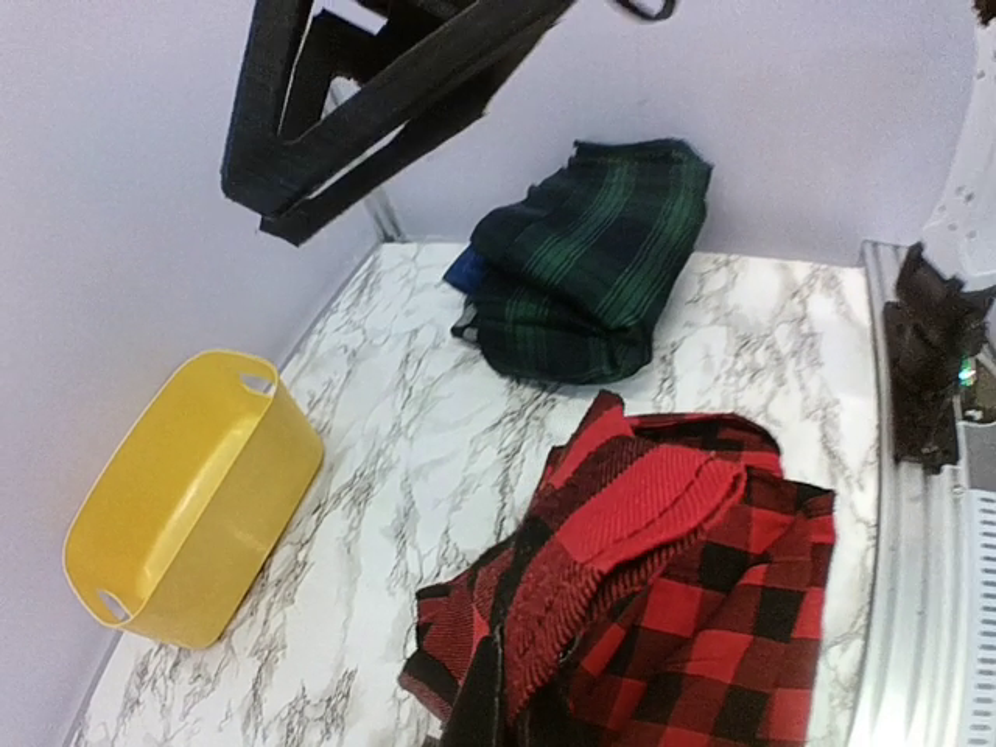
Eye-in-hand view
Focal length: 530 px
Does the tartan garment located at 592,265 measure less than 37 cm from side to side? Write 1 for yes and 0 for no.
1

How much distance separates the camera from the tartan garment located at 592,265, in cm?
approx. 48.3 cm

